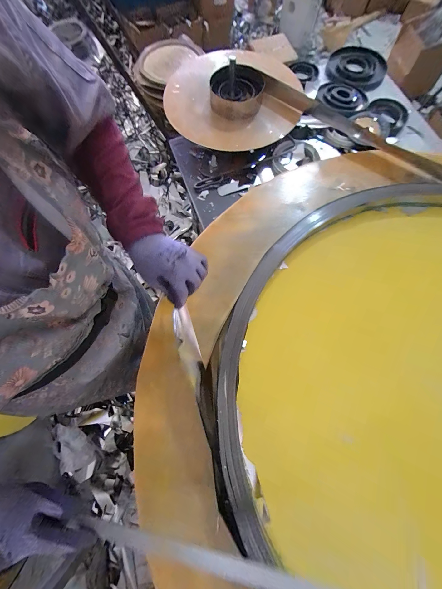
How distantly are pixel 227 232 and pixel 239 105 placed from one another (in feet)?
1.24

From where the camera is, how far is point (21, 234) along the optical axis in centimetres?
18.6

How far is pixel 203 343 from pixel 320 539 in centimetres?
37.8

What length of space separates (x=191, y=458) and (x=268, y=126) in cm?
80.5

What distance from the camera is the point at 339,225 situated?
489mm

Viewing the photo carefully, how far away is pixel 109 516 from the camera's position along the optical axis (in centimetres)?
96.8

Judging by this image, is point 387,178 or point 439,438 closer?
point 439,438

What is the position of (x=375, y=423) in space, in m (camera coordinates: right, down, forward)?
(0.314, 0.261, 0.446)

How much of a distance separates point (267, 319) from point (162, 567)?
466mm

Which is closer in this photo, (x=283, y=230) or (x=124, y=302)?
(x=124, y=302)

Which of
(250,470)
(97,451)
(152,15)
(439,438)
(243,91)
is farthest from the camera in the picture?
(152,15)

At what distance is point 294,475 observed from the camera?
0.44 m

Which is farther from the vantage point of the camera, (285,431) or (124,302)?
(285,431)

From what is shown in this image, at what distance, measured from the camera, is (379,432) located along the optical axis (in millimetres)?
438

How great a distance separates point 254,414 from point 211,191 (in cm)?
58.3

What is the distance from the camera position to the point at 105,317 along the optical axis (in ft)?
1.16

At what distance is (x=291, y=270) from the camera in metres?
0.49

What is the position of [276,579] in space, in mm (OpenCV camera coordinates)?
(66, 337, 260)

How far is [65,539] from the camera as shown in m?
0.30

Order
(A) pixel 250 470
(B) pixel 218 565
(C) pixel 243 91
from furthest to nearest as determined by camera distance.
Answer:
(C) pixel 243 91
(A) pixel 250 470
(B) pixel 218 565

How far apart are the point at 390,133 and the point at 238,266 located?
613mm

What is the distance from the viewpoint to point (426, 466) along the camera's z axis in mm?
396

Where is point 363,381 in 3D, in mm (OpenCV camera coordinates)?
(307, 188, 473)
